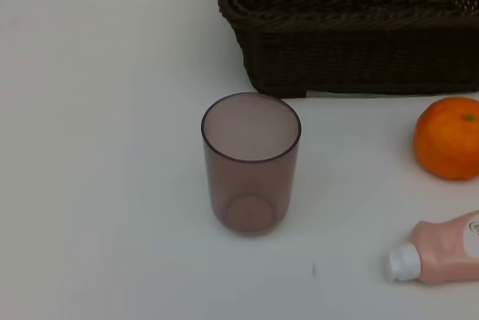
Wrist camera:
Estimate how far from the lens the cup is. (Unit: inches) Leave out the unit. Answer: 14.2
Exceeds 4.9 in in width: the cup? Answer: no
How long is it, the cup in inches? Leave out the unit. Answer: 4.3
